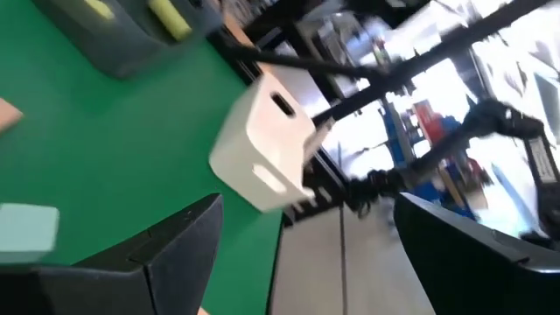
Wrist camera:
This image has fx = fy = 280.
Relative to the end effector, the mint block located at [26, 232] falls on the left.
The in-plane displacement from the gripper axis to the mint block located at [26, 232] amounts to 17.0 centimetres to the left and 4.7 centimetres down.
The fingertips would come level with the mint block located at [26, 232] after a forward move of 5.2 centimetres.
